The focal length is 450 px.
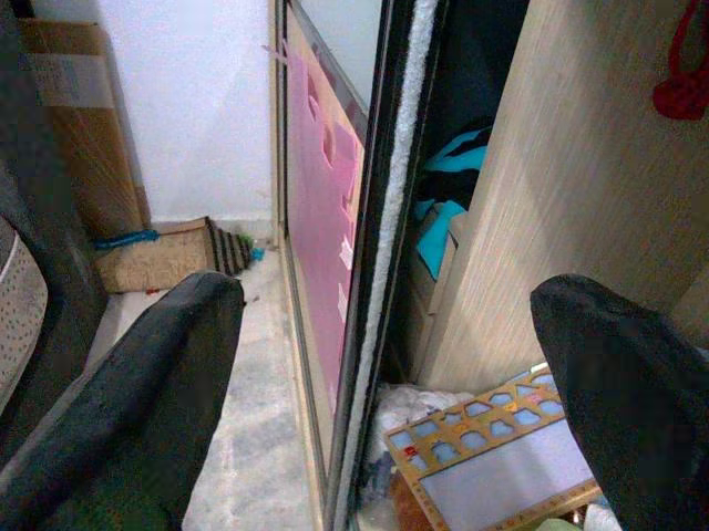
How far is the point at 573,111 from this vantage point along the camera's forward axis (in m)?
0.413

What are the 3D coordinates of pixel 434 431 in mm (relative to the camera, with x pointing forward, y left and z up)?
(566, -104, -215)

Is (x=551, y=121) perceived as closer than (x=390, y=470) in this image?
Yes

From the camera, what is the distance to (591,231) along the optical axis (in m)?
0.512

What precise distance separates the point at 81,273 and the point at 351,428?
78.4 cm

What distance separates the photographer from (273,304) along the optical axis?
1.185 meters

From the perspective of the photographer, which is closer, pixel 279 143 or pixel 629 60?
pixel 629 60

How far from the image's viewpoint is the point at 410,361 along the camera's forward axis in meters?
0.660

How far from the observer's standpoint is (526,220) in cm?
47.7

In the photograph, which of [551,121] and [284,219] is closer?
[551,121]

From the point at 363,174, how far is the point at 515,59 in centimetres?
19.1

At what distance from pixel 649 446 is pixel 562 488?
0.477 meters

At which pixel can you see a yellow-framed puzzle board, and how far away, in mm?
(487,454), 517 mm

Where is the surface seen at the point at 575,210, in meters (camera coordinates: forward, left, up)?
(0.487, -0.244, 0.057)

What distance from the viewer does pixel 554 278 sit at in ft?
0.322

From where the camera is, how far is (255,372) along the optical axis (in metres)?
1.015

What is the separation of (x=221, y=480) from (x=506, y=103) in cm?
78.4

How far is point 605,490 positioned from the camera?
0.253 ft
